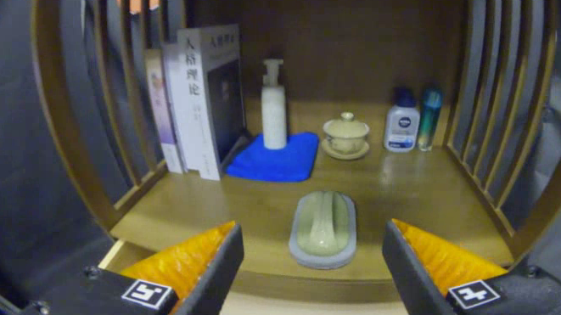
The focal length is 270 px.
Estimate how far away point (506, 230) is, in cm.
26.0
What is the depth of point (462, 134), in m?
0.466
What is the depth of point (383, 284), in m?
0.252
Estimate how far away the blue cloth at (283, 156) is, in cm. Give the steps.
Actual size ≈ 13.5 cm
Edges: (236, 156), (315, 156)
Apparent size = 315 - 236 = 79 px
Distance from the camera = focal length * actual size / apparent size = 270 * 13.5 / 79 = 46.1 cm
